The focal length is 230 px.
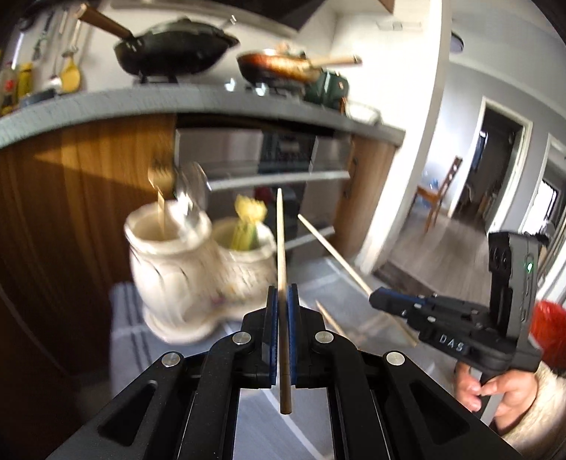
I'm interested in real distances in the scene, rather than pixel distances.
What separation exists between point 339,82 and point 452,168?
1.509 m

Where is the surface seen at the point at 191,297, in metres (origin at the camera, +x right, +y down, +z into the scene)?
(-0.088, 0.065, 0.203)

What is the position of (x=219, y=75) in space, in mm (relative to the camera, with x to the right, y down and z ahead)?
(-279, -685, 823)

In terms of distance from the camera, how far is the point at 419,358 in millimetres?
267

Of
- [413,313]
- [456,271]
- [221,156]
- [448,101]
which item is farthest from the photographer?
[448,101]

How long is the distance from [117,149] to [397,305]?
0.448 meters

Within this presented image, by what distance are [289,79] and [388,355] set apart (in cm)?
80.9

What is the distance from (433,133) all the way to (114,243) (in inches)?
57.10

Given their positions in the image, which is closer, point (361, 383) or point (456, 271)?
point (361, 383)

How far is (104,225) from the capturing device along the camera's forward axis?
13.14 inches

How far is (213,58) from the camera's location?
19.09 inches

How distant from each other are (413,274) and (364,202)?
30.08 inches

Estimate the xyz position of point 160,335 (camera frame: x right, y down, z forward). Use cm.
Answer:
(-14.5, 12.3, 22.2)

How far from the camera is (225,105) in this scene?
14.34 inches

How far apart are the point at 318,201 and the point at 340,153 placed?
181 mm

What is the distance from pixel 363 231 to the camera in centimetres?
119.3

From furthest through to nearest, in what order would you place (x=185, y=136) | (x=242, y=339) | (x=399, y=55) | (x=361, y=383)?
(x=399, y=55), (x=185, y=136), (x=242, y=339), (x=361, y=383)

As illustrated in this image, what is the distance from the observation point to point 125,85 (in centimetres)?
58.0

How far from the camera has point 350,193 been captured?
880mm

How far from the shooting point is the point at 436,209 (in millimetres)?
2153

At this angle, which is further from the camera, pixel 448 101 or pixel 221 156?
pixel 448 101

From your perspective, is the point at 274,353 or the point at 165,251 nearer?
the point at 274,353

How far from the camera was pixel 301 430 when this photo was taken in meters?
0.174
